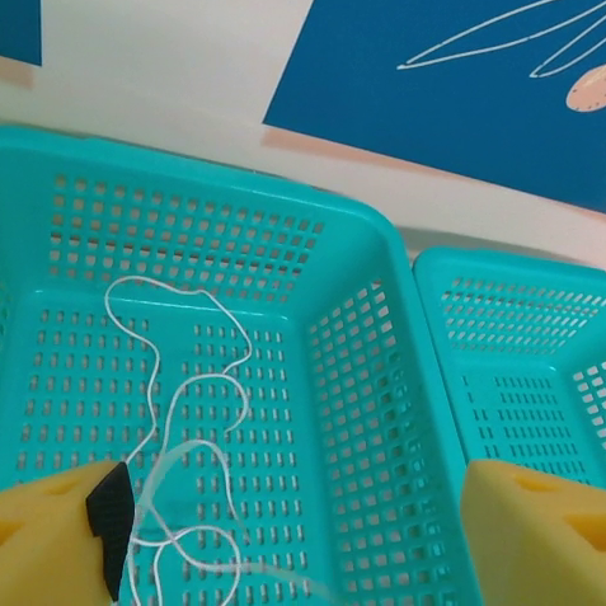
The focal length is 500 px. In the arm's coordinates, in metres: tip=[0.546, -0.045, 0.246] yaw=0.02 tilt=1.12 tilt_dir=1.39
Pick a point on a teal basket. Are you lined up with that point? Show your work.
Teal basket: pixel (12, 383)
Going straight down, the gripper lands at: (136, 600)
Error right in the picture ≈ -0.089 m
Error up in the picture ≈ 0.105 m
Picture right, in the arm's axes = (cos(yaw), sin(yaw)) = (cos(0.02), sin(0.02)) = (1.000, 0.020)
Picture up, in the arm's axes = (-sin(yaw), cos(yaw)) = (-0.020, 1.000)
Move = error right × picture right + error up × picture up = -0.089 × (1.000, 0.020) + 0.105 × (-0.020, 1.000) = (-0.091, 0.103) m
New position = tip + move = (0.546, -0.045) + (-0.091, 0.103) = (0.455, 0.058) m
Length of the move = √((-0.091)² + 0.103²) = 0.137 m
Lined up (within 0.02 m)? 0.137 ≥ 0.02, so no
